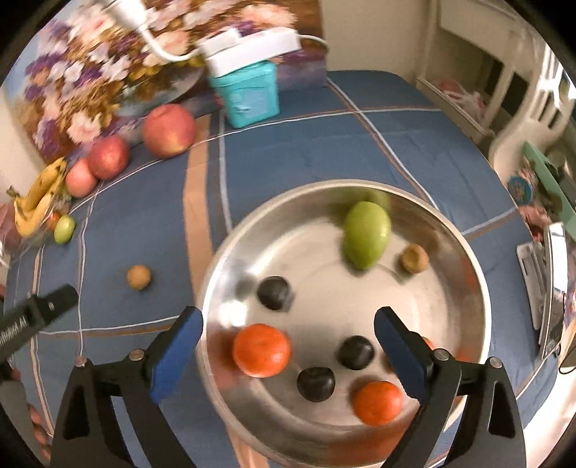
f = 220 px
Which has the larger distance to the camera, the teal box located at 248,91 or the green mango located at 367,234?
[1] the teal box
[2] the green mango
1

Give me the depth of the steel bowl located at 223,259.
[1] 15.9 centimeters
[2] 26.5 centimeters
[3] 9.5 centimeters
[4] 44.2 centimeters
1

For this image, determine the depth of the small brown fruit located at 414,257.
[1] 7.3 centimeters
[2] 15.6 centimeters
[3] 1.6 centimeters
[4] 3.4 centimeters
2

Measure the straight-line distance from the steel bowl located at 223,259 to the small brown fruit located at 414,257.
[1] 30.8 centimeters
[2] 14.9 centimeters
2

